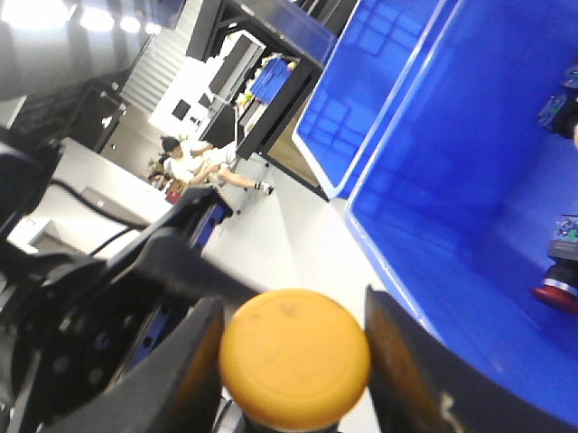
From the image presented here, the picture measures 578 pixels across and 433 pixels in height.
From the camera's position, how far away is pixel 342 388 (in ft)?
0.310

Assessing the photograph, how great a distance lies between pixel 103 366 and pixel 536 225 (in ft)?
1.391

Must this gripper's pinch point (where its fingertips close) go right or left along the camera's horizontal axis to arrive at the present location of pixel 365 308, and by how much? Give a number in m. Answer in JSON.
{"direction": "right", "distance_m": 0.018}

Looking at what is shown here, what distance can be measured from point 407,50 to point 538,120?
1.551 ft

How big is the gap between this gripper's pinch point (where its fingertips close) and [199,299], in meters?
0.068

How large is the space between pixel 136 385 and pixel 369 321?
0.187 ft

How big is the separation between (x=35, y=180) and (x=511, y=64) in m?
0.443

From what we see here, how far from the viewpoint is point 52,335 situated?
162 mm

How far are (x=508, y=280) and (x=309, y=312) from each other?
409mm

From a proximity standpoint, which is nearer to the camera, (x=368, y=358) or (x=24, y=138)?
(x=368, y=358)

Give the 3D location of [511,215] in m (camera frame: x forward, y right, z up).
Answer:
(0.483, 0.243, -0.010)

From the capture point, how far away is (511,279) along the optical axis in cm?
44.8

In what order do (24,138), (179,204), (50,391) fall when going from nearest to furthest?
(50,391)
(24,138)
(179,204)

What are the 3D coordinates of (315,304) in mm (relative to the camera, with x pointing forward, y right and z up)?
(108, 7, -24)

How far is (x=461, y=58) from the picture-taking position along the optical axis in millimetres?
441

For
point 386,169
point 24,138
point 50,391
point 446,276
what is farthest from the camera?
point 386,169

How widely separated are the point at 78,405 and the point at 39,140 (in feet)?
0.342

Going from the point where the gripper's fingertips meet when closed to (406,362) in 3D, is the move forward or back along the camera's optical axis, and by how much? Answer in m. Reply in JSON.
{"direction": "back", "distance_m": 0.034}

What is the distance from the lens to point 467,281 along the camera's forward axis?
1.521ft

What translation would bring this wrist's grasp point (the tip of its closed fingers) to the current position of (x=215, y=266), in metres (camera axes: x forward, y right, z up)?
(0.070, -0.033, 0.007)

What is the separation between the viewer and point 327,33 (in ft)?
2.986

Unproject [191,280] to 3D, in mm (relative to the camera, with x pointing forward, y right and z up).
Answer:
(176, -38, -29)

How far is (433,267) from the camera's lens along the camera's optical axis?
443 millimetres

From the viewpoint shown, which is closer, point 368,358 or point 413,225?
point 368,358

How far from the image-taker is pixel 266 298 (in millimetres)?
110

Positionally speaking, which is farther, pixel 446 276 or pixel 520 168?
pixel 520 168

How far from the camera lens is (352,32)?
871 mm
